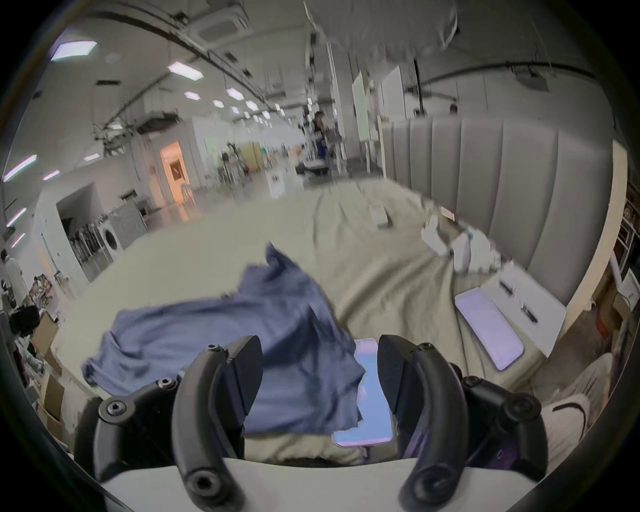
Input: Need depth of pixel (365, 106) from the camera. (in m)
Output: 2.946
Input: Need depth of pixel (357, 311) from the camera. (in m)
Output: 0.320
Input: Need depth of pixel (318, 323) from the camera. (in m)
Output: 0.299
Input: Need depth of pixel (357, 265) from the camera. (in m)
Output: 0.425
